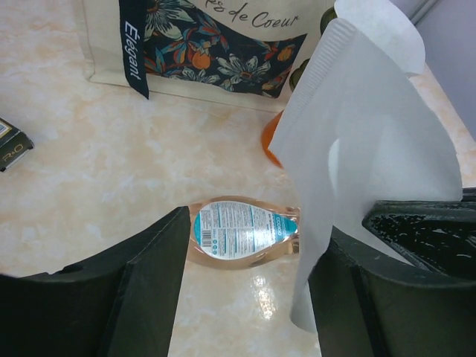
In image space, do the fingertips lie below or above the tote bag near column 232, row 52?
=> Below
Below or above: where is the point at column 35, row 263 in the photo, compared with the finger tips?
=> Below
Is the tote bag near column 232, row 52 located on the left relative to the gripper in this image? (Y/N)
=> Y
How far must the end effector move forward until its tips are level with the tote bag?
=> Around 28 cm
